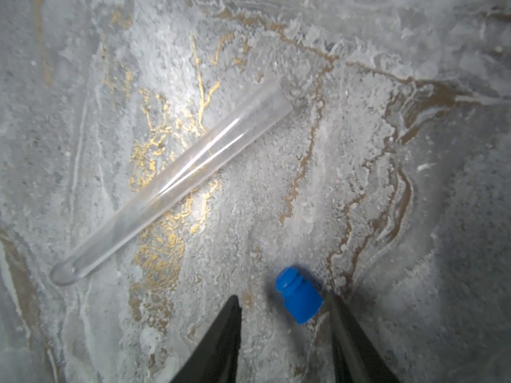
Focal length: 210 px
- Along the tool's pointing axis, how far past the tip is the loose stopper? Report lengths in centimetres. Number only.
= 0.6
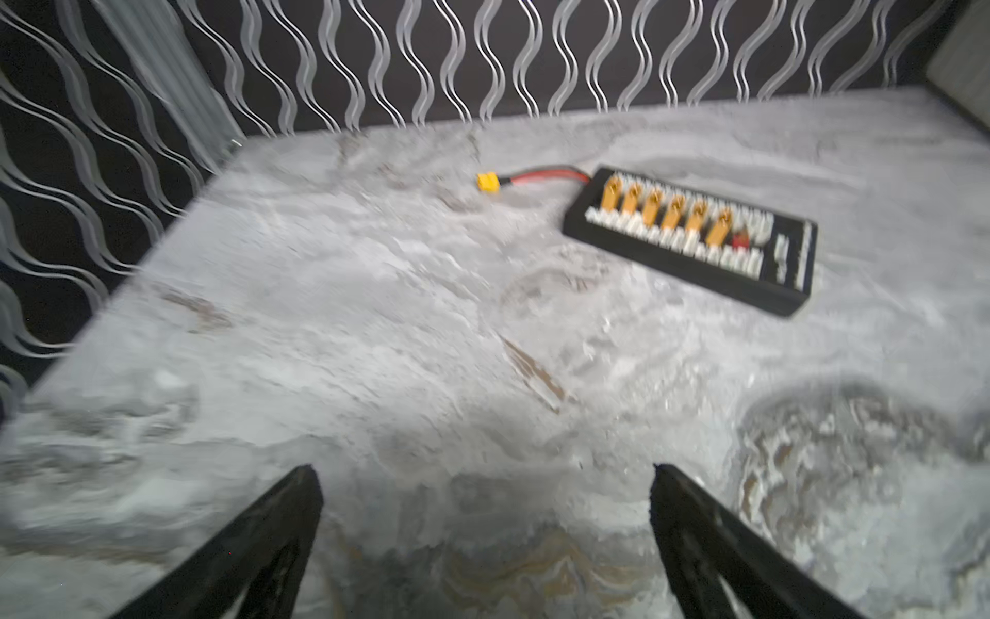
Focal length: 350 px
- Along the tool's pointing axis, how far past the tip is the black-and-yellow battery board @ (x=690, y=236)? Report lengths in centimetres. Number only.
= 15.0
